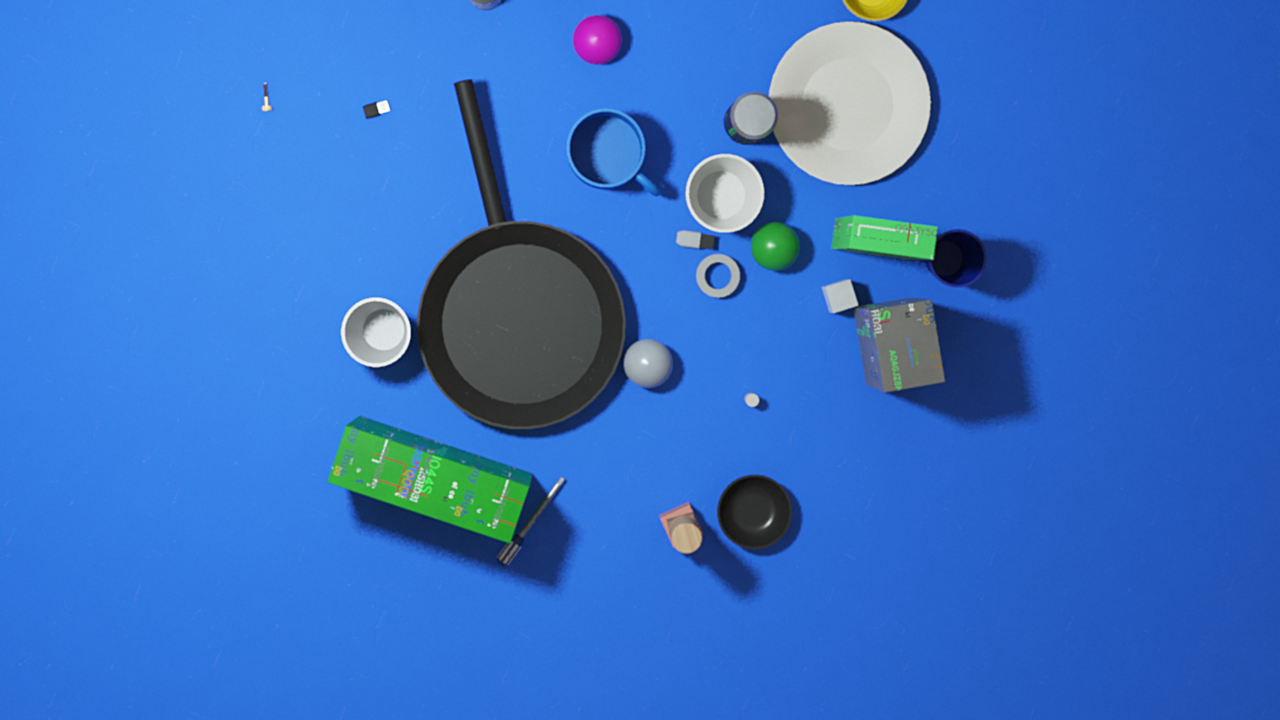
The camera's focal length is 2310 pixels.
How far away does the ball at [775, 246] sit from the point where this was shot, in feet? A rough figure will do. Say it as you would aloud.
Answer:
nine feet
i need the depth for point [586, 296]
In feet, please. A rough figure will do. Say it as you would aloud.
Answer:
nine feet
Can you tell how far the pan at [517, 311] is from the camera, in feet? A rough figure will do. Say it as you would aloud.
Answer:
nine feet
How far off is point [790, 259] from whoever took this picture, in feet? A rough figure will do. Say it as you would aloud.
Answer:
nine feet
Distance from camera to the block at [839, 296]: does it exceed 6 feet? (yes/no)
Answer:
yes
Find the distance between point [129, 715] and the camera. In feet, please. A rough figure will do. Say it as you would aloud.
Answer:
nine feet
